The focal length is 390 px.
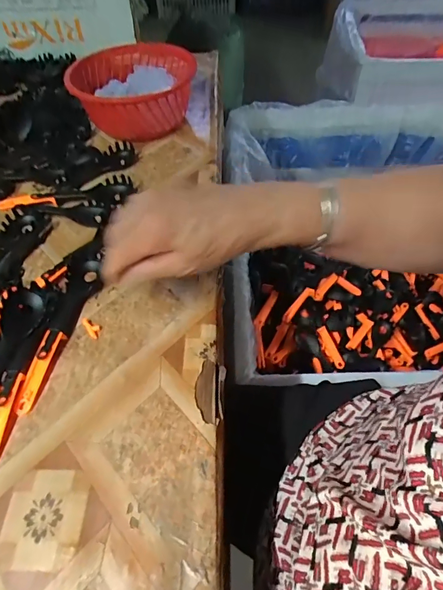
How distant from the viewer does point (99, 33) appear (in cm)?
83.8

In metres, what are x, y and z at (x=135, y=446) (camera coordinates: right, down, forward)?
(-0.067, 0.119, 0.307)

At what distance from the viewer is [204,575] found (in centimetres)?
25.3

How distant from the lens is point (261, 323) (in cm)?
68.3

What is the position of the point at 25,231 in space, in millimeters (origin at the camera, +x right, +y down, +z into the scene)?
(-226, -73, 452)

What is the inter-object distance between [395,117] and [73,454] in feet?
3.79

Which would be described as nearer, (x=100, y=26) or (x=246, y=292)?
(x=246, y=292)

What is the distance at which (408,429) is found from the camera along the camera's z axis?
0.23 m

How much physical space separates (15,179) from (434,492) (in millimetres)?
564

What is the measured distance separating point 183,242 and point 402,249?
198 millimetres

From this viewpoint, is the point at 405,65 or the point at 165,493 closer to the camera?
the point at 165,493

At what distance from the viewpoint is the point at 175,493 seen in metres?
0.28

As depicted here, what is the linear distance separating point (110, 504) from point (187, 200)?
0.752 feet

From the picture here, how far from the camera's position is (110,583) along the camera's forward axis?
9.91 inches

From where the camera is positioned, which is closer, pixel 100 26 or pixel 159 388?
pixel 159 388

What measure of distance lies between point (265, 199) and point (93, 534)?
10.65 inches

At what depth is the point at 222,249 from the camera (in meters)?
0.30

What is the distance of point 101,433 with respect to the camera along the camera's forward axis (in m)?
0.31

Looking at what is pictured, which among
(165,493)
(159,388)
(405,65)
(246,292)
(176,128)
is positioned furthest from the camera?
(405,65)

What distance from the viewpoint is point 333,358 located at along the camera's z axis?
0.67 m

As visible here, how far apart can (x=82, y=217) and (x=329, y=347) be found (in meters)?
0.45

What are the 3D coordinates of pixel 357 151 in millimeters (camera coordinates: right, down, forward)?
(381, -402, 1100)

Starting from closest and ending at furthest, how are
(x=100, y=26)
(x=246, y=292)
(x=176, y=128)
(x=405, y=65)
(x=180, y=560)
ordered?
(x=180, y=560) → (x=176, y=128) → (x=246, y=292) → (x=100, y=26) → (x=405, y=65)
